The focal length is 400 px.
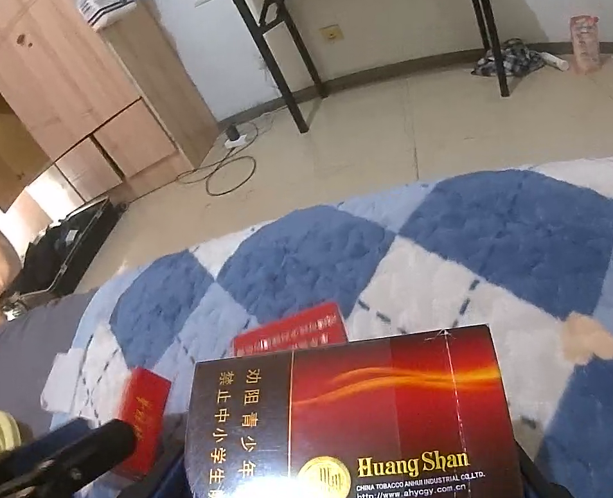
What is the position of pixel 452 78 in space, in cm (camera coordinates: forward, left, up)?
(159.9, -60.9, 78.1)

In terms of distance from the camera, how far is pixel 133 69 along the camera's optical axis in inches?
61.12

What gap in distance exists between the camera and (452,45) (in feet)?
5.367

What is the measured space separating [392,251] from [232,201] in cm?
130.6

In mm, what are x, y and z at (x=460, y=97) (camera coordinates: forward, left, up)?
(1455, -581, 627)

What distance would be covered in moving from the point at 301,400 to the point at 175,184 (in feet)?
6.352

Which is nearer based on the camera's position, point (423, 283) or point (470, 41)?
point (423, 283)

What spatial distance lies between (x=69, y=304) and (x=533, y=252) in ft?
1.723

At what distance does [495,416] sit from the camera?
85 millimetres

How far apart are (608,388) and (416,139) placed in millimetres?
1295

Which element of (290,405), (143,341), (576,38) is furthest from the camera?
(576,38)

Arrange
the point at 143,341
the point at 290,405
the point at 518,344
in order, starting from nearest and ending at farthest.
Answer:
the point at 290,405
the point at 518,344
the point at 143,341

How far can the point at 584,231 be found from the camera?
0.210 meters

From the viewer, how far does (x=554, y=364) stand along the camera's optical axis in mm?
168

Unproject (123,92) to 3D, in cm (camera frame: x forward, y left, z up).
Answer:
(159.0, 80.9, 73.0)

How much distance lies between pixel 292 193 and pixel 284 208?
79 mm

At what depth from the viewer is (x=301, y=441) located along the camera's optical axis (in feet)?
0.308

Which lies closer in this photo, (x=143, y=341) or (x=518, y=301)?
(x=518, y=301)

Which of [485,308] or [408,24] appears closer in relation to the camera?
[485,308]

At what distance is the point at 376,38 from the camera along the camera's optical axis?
5.536ft

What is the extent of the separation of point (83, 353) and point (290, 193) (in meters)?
1.067

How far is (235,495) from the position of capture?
88 millimetres

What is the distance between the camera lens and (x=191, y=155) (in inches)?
73.94
